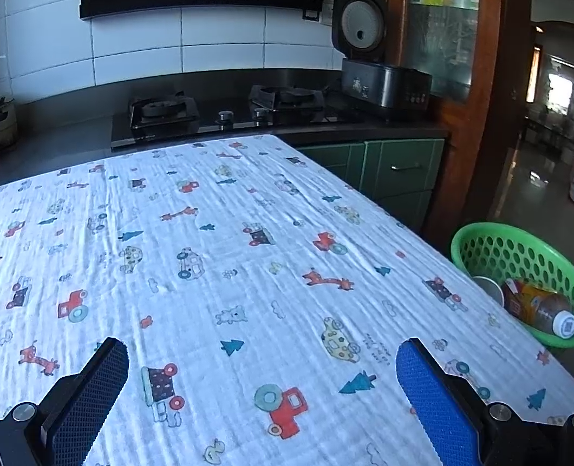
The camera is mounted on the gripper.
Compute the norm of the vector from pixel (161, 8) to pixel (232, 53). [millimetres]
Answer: 336 mm.
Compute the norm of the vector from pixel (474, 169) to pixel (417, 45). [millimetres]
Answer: 580 mm.
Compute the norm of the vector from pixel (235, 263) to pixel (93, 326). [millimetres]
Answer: 159 mm.
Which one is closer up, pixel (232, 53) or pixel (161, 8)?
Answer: Pixel (161, 8).
